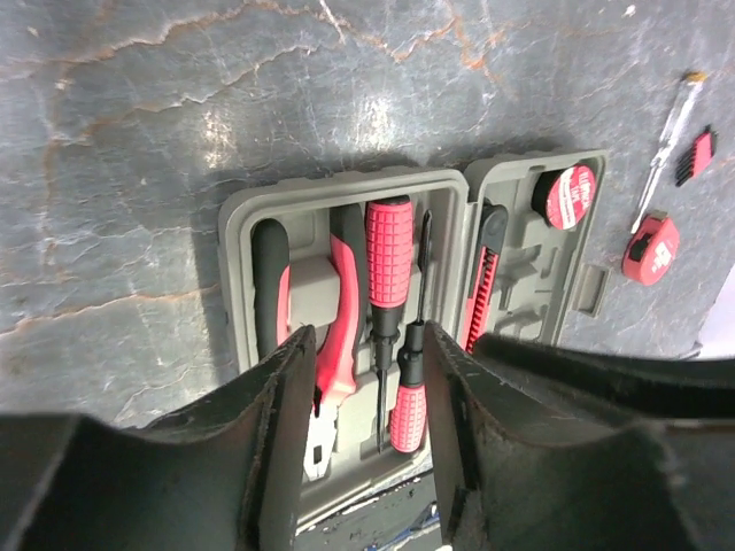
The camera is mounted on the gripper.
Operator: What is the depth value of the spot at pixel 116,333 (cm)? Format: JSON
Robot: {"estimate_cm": 17.7}
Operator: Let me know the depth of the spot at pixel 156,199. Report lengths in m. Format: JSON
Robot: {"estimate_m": 0.166}
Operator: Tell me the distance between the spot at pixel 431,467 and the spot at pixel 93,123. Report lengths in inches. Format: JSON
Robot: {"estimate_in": 13.2}
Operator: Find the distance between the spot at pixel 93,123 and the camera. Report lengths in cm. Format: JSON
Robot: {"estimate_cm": 14.5}
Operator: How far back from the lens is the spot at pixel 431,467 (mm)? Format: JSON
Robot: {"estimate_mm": 369}
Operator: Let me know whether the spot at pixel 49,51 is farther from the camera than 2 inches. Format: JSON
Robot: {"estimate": true}
